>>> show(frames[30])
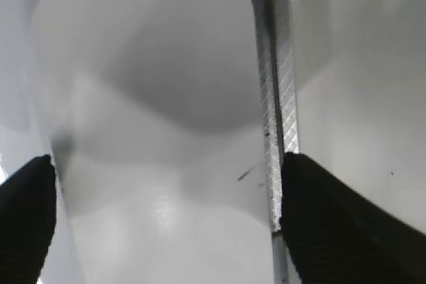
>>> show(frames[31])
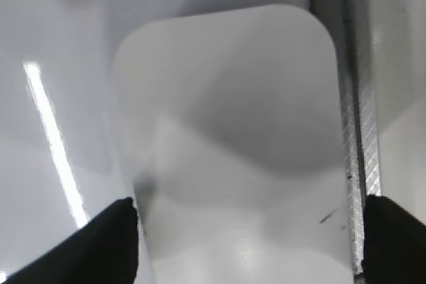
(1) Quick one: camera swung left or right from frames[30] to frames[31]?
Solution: left
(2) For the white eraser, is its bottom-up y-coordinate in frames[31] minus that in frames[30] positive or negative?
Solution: negative
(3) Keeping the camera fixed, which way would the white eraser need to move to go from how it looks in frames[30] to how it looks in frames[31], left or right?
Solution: right
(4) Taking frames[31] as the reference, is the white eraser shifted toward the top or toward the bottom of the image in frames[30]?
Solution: toward the top
